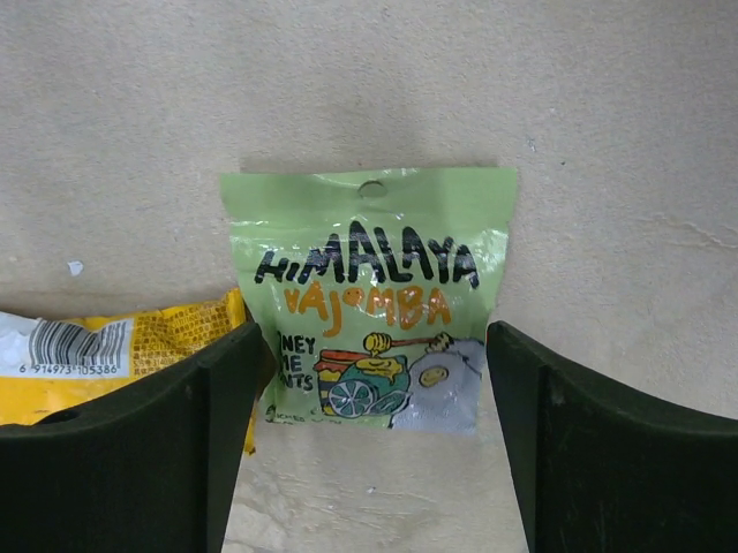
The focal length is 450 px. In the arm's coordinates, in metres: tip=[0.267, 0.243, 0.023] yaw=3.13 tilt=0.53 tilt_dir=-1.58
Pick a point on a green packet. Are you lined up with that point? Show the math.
Green packet: pixel (370, 270)
Spot straight below the gripper: (373, 330)
Offset right in the picture ≈ 0.000 m
Offset up in the picture ≈ 0.021 m
Picture right, in the arm's axes = (cos(yaw), sin(yaw)) = (cos(3.13), sin(3.13)) = (-1.000, 0.012)
Picture up, in the arm's axes = (-sin(yaw), cos(yaw)) = (-0.012, -1.000)
Move = offset right × picture right + offset up × picture up = 0.000 × (-1.000, 0.012) + 0.021 × (-0.012, -1.000) = (0.000, -0.021) m
Target = tip + move = (0.267, 0.243) + (0.000, -0.021) = (0.267, 0.222) m
Length of the move = √(0.000² + (-0.021)²) = 0.021 m
Lined up (within 0.02 m)? 0.021 ≥ 0.02, so no
